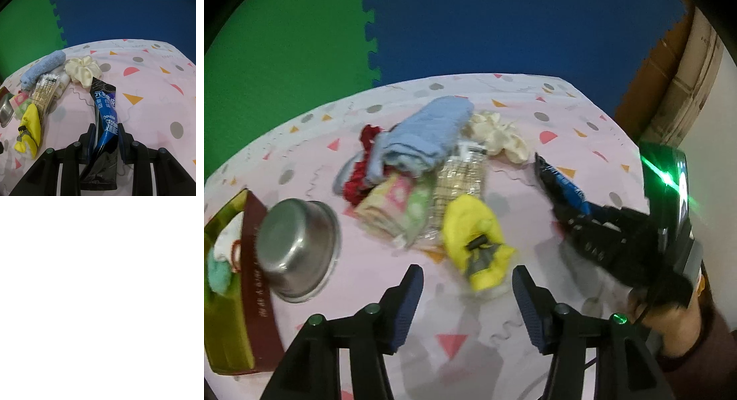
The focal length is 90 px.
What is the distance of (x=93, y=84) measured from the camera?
14.8 centimetres

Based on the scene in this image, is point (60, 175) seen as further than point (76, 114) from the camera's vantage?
No

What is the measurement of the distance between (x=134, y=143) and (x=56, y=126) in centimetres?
12.4

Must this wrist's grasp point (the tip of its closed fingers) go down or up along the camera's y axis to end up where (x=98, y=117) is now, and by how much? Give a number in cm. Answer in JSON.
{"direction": "up", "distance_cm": 2.0}

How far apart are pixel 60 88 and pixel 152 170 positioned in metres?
0.208

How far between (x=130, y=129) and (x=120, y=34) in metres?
0.416

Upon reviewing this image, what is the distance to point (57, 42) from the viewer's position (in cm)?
38.7

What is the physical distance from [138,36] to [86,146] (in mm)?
476

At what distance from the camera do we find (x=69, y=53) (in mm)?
337

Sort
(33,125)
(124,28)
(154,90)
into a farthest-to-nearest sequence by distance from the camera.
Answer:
(124,28), (154,90), (33,125)

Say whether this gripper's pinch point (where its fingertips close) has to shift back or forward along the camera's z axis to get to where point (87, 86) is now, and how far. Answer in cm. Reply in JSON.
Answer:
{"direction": "forward", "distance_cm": 3.7}

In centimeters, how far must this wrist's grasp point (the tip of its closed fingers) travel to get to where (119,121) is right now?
2.1

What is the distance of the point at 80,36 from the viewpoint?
1.215 ft

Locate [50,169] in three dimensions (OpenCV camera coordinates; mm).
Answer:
(-37, 51, 47)

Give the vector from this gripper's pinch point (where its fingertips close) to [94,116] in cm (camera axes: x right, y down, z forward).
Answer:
(-1.8, -1.5, 1.7)

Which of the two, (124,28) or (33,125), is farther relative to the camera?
(124,28)

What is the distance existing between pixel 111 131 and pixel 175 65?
28.4cm

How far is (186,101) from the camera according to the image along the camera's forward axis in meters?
0.122

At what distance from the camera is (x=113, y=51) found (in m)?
0.280

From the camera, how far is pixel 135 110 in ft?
0.445

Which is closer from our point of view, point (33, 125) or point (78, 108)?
point (33, 125)

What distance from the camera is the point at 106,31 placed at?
348 millimetres

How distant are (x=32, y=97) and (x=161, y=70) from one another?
301 millimetres

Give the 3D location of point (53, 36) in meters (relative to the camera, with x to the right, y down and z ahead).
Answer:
(-0.237, -0.319, 0.358)

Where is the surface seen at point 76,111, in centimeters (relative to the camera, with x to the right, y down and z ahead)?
(-3.7, 2.3, 15.4)

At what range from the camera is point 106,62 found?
0.240 meters

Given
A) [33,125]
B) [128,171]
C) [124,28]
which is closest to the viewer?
[128,171]
